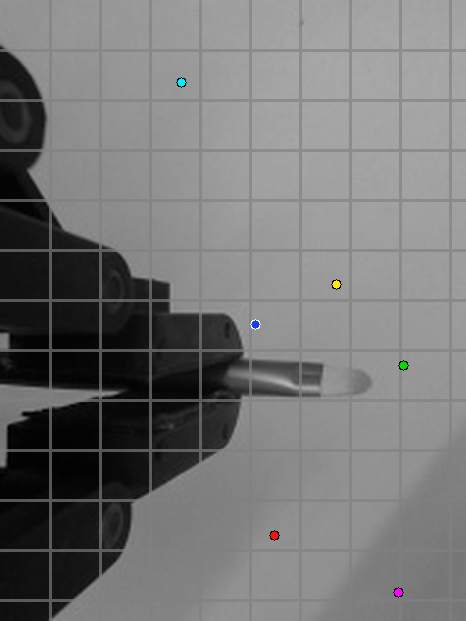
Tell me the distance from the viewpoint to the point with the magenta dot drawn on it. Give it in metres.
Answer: About 0.155 m.
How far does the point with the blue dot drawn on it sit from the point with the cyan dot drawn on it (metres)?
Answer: Straight line: 0.082 m.
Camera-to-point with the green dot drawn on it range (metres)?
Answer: 0.164 m.
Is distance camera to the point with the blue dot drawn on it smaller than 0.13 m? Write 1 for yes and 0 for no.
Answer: 0
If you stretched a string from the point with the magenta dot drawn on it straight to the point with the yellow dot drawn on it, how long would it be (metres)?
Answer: 0.094 m
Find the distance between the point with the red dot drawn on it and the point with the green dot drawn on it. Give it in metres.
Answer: Best guess: 0.064 m.
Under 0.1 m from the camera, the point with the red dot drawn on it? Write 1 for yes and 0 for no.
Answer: 0
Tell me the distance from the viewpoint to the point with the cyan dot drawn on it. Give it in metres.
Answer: Around 0.175 m.
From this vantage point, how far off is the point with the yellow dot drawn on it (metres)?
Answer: 0.167 m from the camera.
